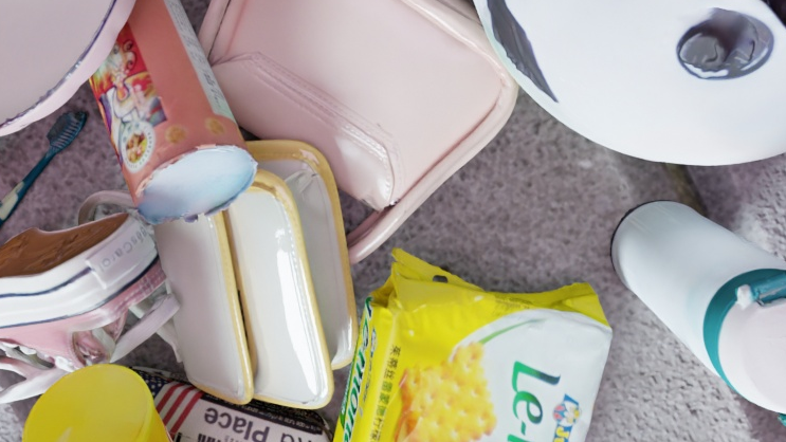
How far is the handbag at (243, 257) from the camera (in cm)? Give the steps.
Endpoints: (251, 140), (251, 401)
True size ≈ 16.4 cm
Apparent size = 401 − 140 = 261 px
Focal length ≈ 970 px
Distance = focal length × true size ÷ apparent size = 970 × 16.4 ÷ 261 = 61.0 cm
